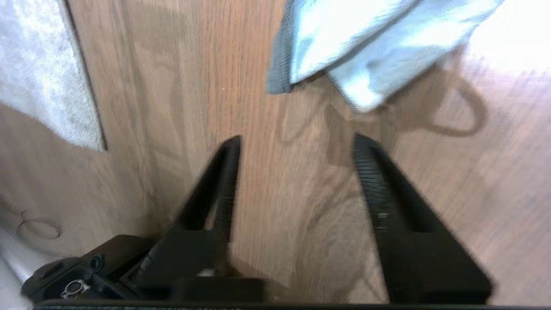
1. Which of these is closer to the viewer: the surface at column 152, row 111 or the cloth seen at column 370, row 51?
I'd say the cloth seen at column 370, row 51.
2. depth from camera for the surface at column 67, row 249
The camera is 44.1 in from the surface at column 67, row 249.
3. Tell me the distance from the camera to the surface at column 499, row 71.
Its depth is about 8.7 in.
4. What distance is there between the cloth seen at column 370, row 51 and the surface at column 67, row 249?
Best guess: 53.9 in.
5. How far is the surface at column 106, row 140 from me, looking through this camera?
The camera is 22.4 in from the surface at column 106, row 140.
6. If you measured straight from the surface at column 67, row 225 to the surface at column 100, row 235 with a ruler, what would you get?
8.9 in or so.
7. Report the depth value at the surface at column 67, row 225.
The surface at column 67, row 225 sits about 38.3 in away.
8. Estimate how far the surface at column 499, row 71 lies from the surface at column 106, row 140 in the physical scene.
Somewhere around 24.9 in.
